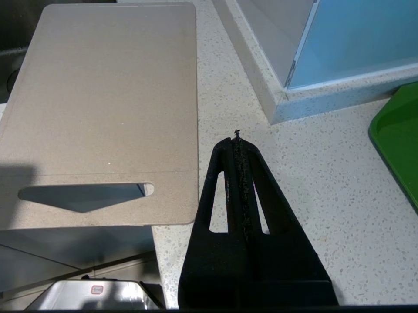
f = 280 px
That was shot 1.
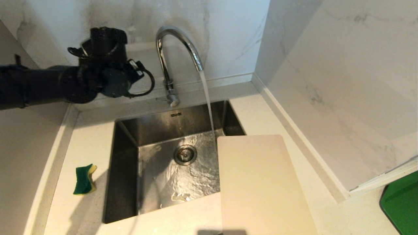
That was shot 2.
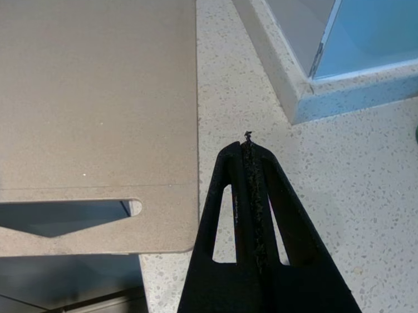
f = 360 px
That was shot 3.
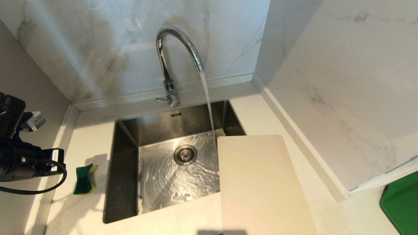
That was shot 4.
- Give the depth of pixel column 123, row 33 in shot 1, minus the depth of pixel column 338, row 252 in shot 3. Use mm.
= 148
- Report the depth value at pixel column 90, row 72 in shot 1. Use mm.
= 402
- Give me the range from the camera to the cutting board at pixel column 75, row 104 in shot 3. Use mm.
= 374
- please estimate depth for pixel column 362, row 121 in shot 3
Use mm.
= 360
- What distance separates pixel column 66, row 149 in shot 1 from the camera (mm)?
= 342
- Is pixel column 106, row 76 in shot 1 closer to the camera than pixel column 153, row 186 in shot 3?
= No.
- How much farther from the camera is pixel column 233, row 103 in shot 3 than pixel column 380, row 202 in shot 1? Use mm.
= 69
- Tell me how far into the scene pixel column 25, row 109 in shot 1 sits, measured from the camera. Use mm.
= 372
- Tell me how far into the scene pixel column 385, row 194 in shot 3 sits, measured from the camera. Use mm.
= 319
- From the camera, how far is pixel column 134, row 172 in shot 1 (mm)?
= 327
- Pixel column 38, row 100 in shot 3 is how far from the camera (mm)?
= 377
